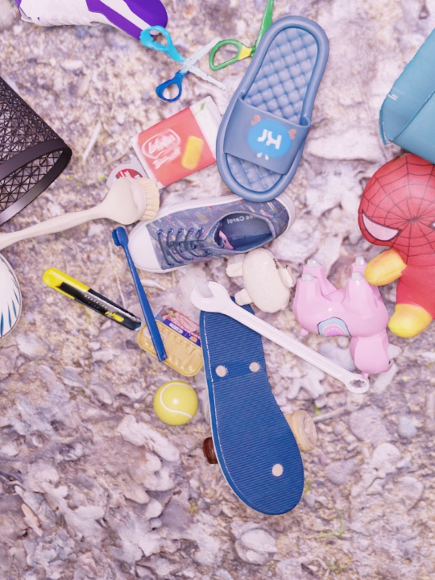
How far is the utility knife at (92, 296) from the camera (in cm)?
108.2
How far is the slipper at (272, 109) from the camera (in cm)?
84.8
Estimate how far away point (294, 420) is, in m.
1.031
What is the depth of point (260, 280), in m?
0.926
